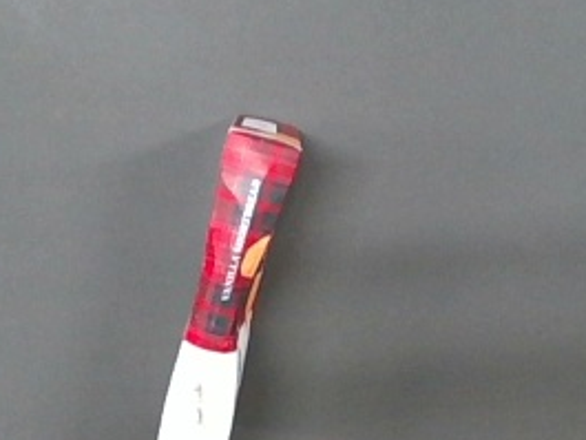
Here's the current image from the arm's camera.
Distance of the spot at (69, 200) from the lens? Round it. Don't use digits. -> fifty-six centimetres
distance the spot at (540, 89) and the spot at (160, 184)
Round it. Don't use digits. -> twenty-five centimetres
Give the 3D distance separating the spot at (85, 21) and the spot at (58, 273). Round it. Don't use digits. -> sixteen centimetres
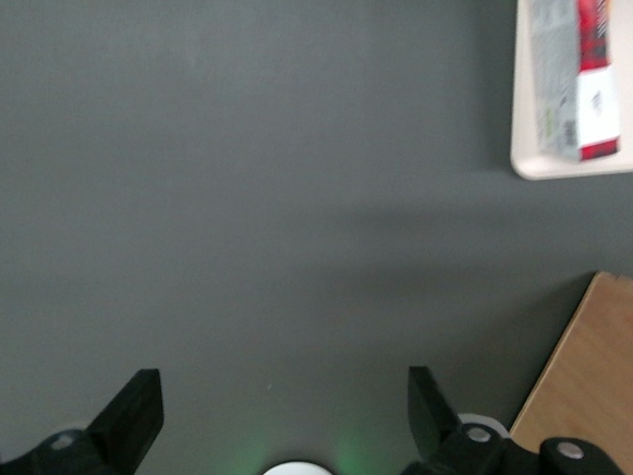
Distance of the spot at (579, 447) from the lens? Round it. Don't use digits. -> nine centimetres
distance the spot at (579, 447) and the spot at (309, 243)
Round it. Don't use digits. -> forty-nine centimetres
Give the 3D distance separating the spot at (204, 240) and the spot at (628, 329). Round it. Don't use digits. -> fifty-four centimetres
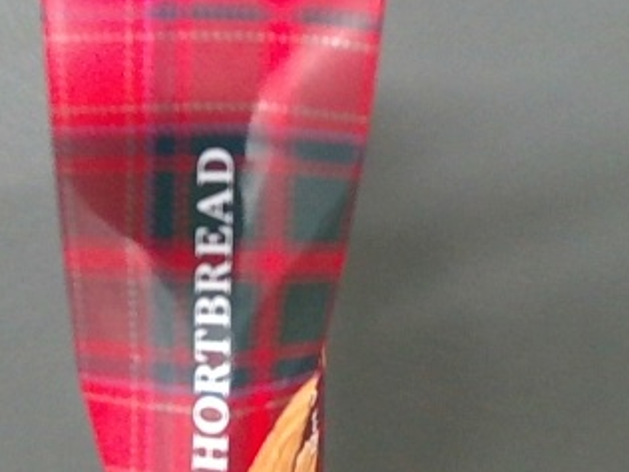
Distance of the spot at (217, 399) from the lens? Round it. Don't use digits. -> ten centimetres
distance the spot at (60, 190) and the spot at (516, 170)
Round it. Don't use digits. -> twenty-four centimetres
Give the 3D distance separating the spot at (217, 399) and the spot at (594, 78). Round it. Don't use digits. -> twenty-five centimetres
